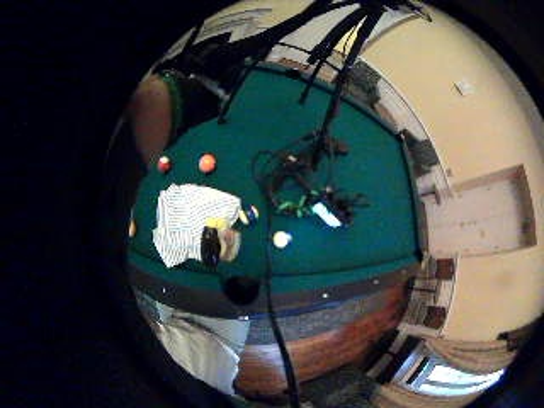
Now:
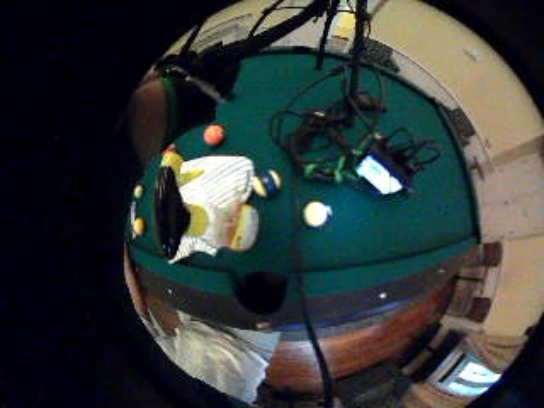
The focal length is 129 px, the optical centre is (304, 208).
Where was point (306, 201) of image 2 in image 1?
[275, 229]
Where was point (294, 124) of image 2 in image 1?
[271, 167]
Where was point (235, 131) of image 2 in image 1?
[224, 162]
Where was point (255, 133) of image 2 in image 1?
[241, 168]
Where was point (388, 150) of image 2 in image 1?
[334, 200]
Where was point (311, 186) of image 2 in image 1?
[279, 217]
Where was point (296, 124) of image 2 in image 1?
[272, 167]
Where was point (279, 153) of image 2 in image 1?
[258, 189]
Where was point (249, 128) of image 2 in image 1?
[235, 162]
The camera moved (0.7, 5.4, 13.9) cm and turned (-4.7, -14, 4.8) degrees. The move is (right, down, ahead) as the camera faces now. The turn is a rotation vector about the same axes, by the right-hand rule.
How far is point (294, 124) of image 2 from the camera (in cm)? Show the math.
Same point in image 1: (271, 167)
Lens distortion: too large to triangulate
Estimated depth ≈ 35.5 cm
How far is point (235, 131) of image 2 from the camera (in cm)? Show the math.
Same point in image 1: (224, 162)
Lens distortion: too large to triangulate
Estimated depth ≈ 34.2 cm
